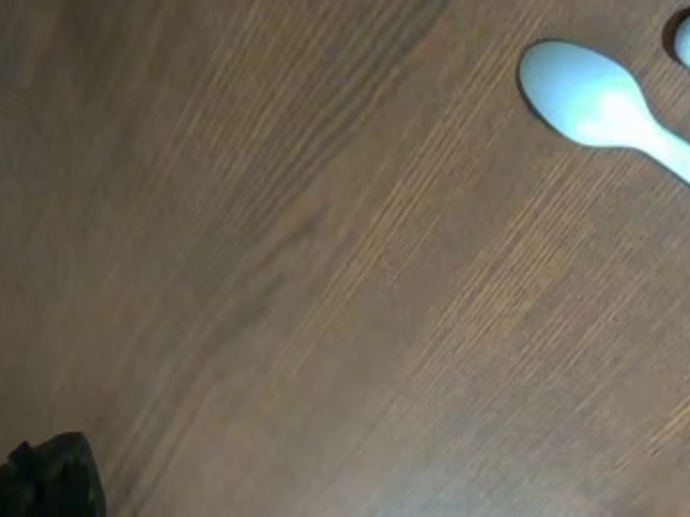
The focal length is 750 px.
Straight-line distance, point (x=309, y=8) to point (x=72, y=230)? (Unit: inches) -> Roughly 6.1 in
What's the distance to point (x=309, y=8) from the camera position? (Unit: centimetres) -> Roughly 29.2 cm
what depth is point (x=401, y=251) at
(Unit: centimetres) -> Roughly 32.5 cm
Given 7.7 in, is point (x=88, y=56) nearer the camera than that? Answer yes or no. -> No
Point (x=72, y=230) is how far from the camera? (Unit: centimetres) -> Roughly 36.2 cm
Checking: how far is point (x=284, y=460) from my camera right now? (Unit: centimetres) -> Roughly 38.8 cm
